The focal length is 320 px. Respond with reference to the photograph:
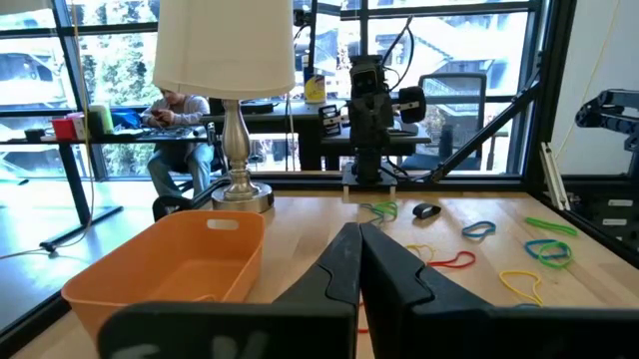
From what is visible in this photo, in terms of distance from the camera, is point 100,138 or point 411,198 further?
point 100,138

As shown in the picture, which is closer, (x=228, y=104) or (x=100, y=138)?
(x=228, y=104)

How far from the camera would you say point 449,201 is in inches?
26.78

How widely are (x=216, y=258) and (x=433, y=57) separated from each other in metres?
2.590

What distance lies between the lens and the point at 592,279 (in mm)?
407

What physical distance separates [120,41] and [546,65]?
3.425 meters

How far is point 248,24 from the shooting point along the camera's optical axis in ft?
1.708

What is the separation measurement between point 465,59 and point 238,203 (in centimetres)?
254.7

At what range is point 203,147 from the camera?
2.440 m

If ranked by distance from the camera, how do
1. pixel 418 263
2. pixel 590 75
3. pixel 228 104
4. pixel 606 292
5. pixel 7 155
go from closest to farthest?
pixel 418 263 → pixel 606 292 → pixel 228 104 → pixel 590 75 → pixel 7 155

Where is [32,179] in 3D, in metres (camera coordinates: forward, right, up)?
(3.540, -3.210, 0.045)

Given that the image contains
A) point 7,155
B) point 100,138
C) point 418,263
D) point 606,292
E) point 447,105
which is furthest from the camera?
point 7,155

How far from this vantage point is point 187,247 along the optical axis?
0.462 meters

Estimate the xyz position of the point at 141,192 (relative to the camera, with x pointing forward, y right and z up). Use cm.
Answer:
(361.7, -203.8, -11.1)

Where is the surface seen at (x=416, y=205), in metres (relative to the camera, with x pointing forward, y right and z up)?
(0.634, 0.185, -0.045)

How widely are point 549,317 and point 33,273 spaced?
3085 mm

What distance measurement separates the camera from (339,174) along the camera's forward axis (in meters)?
0.832

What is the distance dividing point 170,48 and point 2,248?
3.252 metres

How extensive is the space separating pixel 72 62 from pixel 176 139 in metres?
1.696

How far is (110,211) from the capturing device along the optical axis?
3.189 metres

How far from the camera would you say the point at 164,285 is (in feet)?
1.349

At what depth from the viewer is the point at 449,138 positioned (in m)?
2.035

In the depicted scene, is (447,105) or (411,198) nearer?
(411,198)
